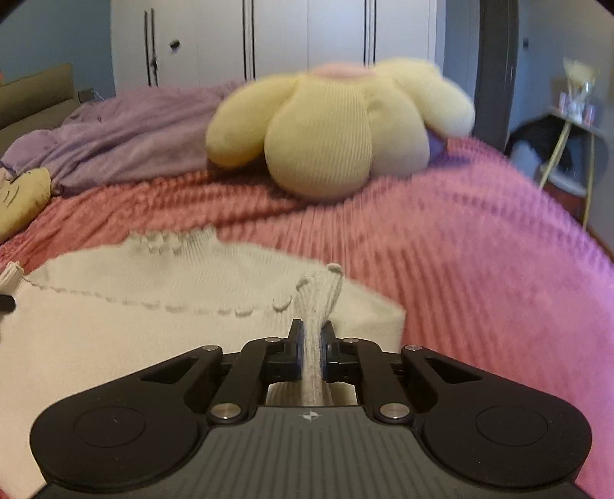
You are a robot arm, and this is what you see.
Query: distance from the spot at x=230, y=88 to the spot at x=334, y=200, in m? Answer in JSON.
Result: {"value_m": 0.704}
Query: Camera-wise, the spot at x=230, y=88 or the spot at x=412, y=68, which is closer? Answer in JSON.
Result: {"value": "spot at x=412, y=68"}
Query: Determine whether the spot at x=312, y=65 or the spot at x=448, y=247 is closer to the camera. Answer in JSON.
Result: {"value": "spot at x=448, y=247"}
Query: How far is it from the spot at x=312, y=65 over to the spot at x=448, y=247, in m? Answer in JSON.
Result: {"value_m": 1.819}
Query: How far is it from the spot at x=247, y=380 over to the spot at x=412, y=68, in m? Answer in JSON.
Result: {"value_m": 0.612}
Query: From where this photo was taken, how far away is the spot at x=334, y=200, in m? Answer in JSON.
Result: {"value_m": 0.379}
Query: Depth to the spot at x=207, y=351, please. Answer in m. Answer in JSON.
Result: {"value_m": 0.086}
